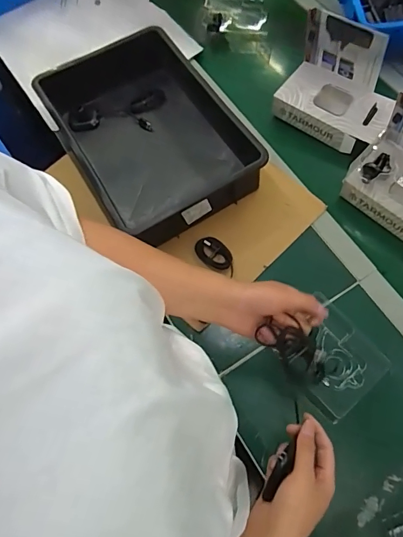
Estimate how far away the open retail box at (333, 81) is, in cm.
76.3
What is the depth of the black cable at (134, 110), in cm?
82.0
